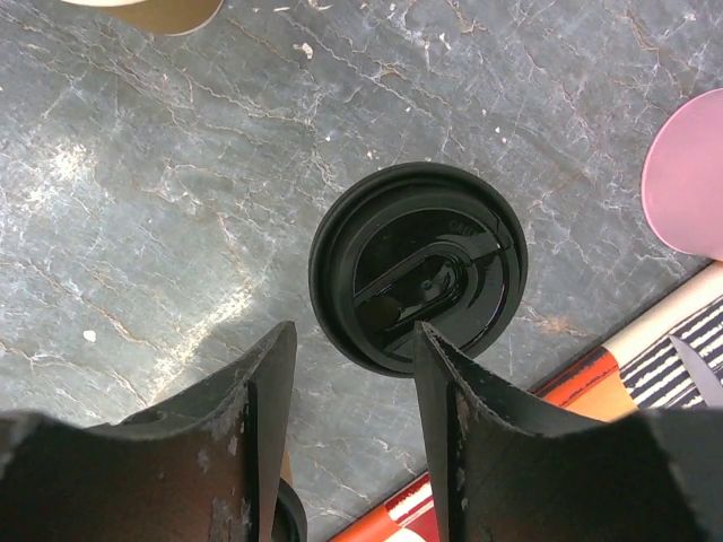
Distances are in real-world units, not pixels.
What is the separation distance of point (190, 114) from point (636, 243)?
288 millimetres

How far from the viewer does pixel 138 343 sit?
0.858 feet

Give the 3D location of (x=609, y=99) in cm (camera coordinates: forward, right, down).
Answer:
(26.5, 15.1, -10.4)

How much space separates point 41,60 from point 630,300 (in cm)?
37.8

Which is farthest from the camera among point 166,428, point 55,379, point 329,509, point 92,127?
point 329,509

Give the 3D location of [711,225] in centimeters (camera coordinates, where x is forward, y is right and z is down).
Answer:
(24.0, 19.3, -2.6)

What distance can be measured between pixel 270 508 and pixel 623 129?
0.941 feet

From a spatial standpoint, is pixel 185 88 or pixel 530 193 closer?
pixel 185 88

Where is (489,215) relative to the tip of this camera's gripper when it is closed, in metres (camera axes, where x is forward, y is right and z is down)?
(0.024, 0.053, -0.043)

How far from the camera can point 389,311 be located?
0.179m

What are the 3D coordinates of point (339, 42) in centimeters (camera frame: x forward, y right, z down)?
(23.6, -1.1, -12.4)

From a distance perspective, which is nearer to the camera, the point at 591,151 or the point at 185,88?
the point at 185,88

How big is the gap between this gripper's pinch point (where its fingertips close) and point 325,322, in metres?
0.029

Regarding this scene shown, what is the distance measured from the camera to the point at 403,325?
18.2 centimetres

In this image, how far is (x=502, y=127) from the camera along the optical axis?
0.260 metres

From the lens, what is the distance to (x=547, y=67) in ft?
0.836

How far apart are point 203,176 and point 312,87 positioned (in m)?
0.077

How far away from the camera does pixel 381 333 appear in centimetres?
18.1

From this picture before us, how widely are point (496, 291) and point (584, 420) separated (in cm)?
11.7

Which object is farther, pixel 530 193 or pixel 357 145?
pixel 530 193

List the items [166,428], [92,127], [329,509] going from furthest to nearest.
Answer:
[329,509] > [92,127] > [166,428]

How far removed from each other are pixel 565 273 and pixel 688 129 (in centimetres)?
10.8

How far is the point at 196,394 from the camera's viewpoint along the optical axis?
0.088 metres

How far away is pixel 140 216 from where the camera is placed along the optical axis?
244 millimetres

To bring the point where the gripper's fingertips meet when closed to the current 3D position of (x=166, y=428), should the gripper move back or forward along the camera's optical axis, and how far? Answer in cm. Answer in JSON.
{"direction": "back", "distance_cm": 8.1}

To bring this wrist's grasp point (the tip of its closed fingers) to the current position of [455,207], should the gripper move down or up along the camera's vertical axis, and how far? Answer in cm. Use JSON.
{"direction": "up", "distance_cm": 4.5}

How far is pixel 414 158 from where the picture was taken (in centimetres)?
25.7
